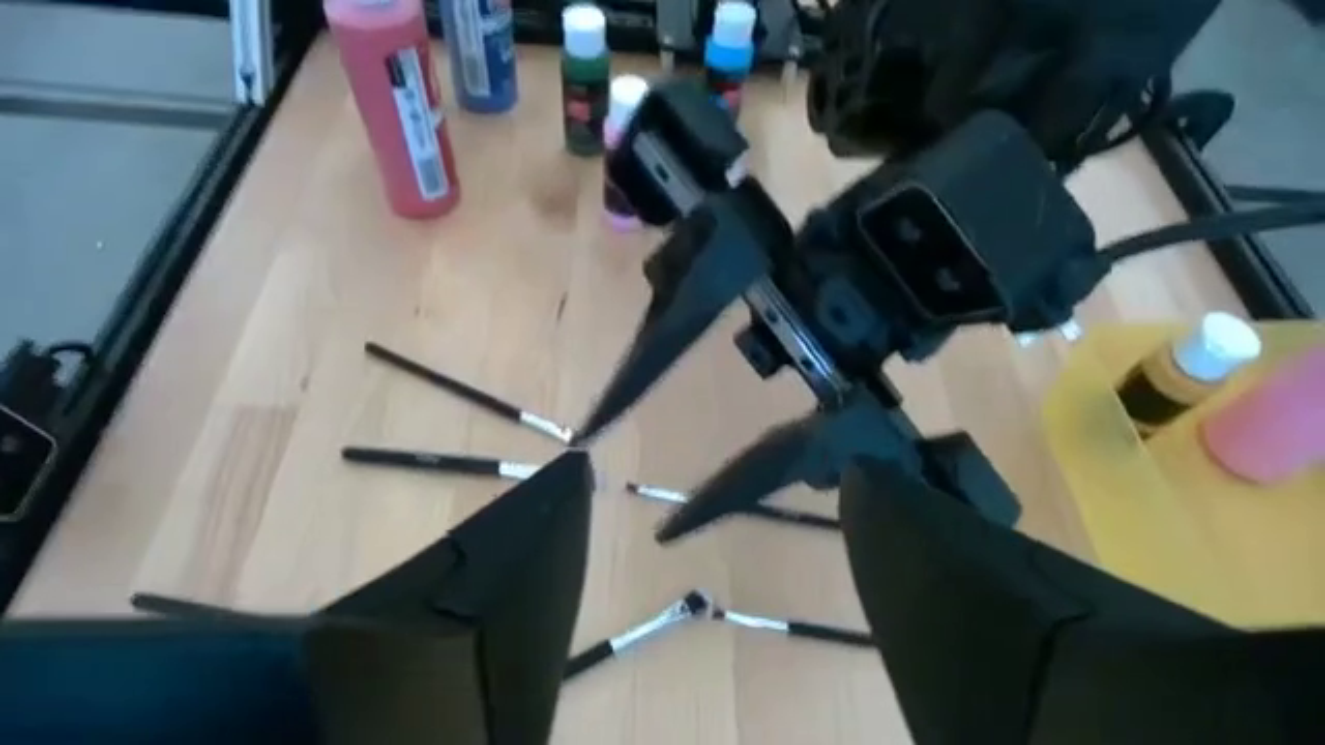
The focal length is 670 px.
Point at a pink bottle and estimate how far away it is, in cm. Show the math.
Position in the image: (398, 102)
Opposite edges: (361, 112), (436, 97)
Size in pixels = sqrt((436 - 361)^2 + (112 - 97)^2) = 76 px
True size ≈ 4.4 cm
Distance from the camera = focal length * true size / size in pixels = 670 * 4.4 / 76 = 38.8 cm
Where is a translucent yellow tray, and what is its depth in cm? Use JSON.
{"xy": [1166, 539], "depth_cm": 30.9}
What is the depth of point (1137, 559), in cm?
32.9
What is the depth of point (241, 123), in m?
0.492
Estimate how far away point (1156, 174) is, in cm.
55.2
